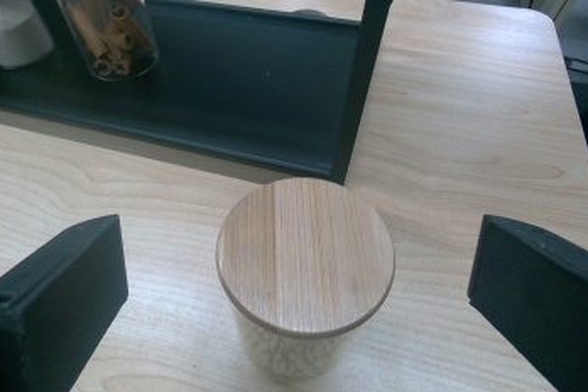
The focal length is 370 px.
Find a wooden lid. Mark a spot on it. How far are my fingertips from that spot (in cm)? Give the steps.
Where the fingertips would meet: pixel (293, 223), depth ≈ 11.2 cm
Wooden lid: pixel (306, 257), depth ≈ 13.6 cm
Forward = object depth − fingertip depth = 13.6 − 11.2 = 2.4 cm
Right of the fingertips ≈ 0.7 cm
Down from the fingertips ≈ 1.4 cm
Distance = √(forward² + right² + down²) = √(2.4² + 0.7² + 1.4²) = 2.9 cm
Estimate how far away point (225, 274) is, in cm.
13.3
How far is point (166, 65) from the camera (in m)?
0.333
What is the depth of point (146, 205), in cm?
25.8
